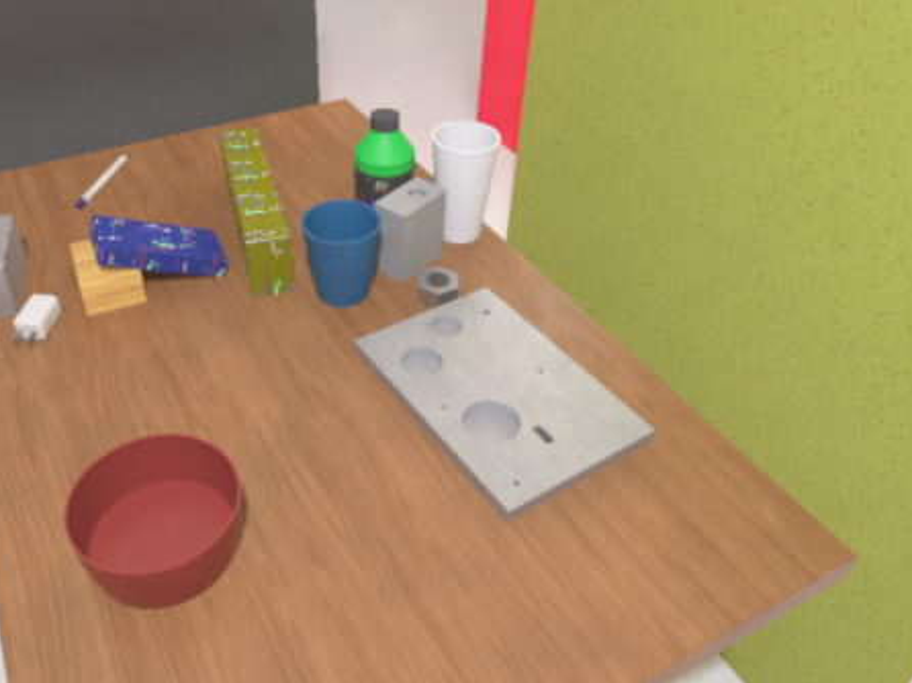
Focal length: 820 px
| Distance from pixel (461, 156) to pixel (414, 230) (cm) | 8.5cm |
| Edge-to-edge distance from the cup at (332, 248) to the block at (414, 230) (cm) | 1.1cm |
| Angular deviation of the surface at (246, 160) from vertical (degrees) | 90 degrees |
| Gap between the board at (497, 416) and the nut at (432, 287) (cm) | 0.7cm |
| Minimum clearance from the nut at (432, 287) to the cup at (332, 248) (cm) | 4.3cm |
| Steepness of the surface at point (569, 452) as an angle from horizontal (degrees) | 0 degrees |
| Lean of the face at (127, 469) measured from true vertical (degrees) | 7 degrees |
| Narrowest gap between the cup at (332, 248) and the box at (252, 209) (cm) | 1.3cm |
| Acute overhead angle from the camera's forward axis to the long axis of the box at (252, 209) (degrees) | 22 degrees |
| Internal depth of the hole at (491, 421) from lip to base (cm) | 1.3cm |
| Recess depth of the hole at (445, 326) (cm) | 0.9cm |
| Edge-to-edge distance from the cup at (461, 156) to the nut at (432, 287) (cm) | 7.1cm |
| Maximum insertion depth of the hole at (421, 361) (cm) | 1.1cm |
